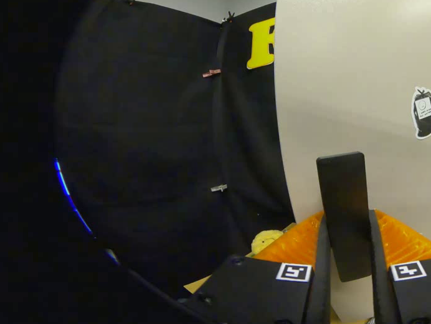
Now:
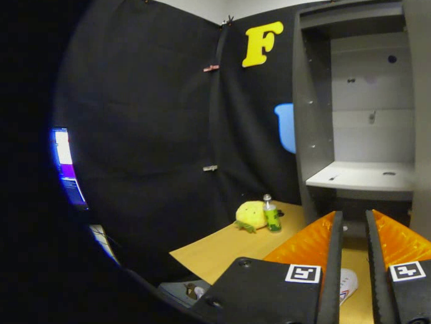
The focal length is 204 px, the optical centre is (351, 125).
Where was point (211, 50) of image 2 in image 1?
[210, 53]
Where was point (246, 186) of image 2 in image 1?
[261, 206]
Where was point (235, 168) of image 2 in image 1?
[246, 186]
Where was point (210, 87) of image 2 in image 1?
[212, 95]
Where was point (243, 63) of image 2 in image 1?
[248, 65]
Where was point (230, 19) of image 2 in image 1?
[230, 15]
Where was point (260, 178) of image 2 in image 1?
[275, 196]
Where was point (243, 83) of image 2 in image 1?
[248, 88]
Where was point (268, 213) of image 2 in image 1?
hidden
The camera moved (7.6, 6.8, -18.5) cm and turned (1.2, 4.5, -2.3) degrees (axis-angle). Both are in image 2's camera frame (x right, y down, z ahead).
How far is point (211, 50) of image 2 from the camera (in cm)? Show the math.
Match in image 1: (210, 53)
Lens distortion: too large to triangulate
Depth by eye ≈ 94.9 cm
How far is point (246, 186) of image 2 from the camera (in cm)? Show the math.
Match in image 1: (261, 206)
Lens distortion: too large to triangulate
Depth by eye ≈ 101.3 cm
